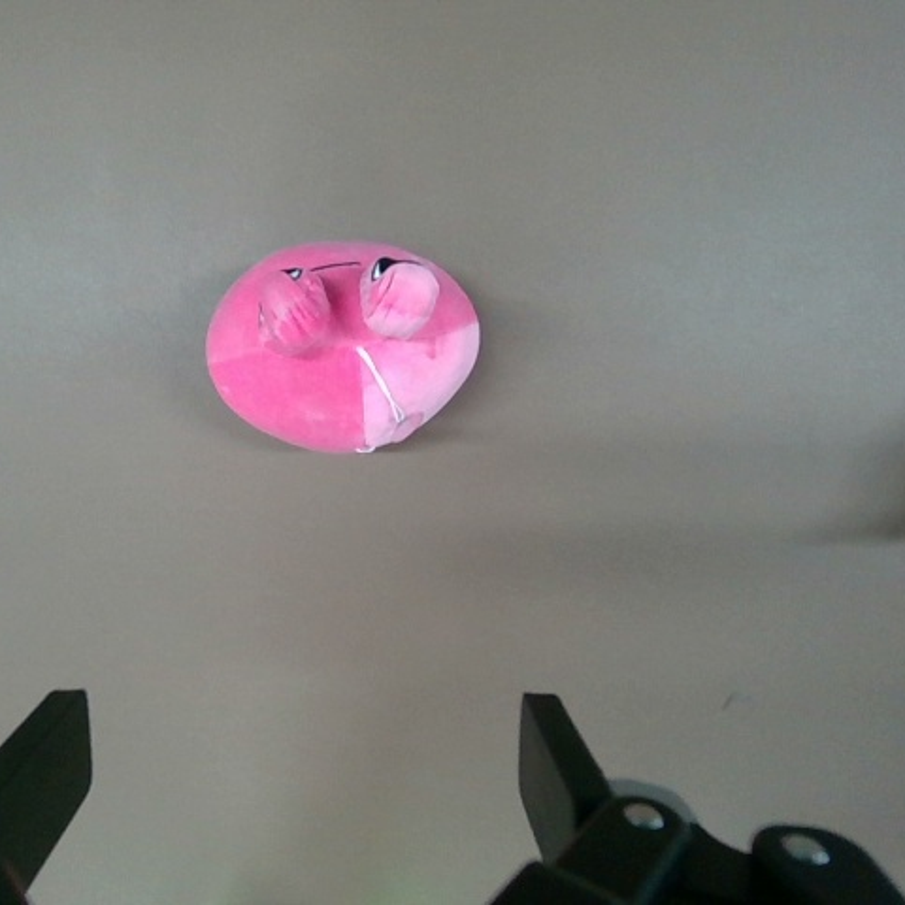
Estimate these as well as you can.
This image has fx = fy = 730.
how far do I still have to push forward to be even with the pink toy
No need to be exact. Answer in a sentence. The pink toy lies ahead of the gripper tips, along the gripper axis, by 0.30 m.
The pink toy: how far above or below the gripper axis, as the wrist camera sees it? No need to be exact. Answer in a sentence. In the end effector frame, the vertical misalignment between the approach axis and the pink toy is 0.11 m up.
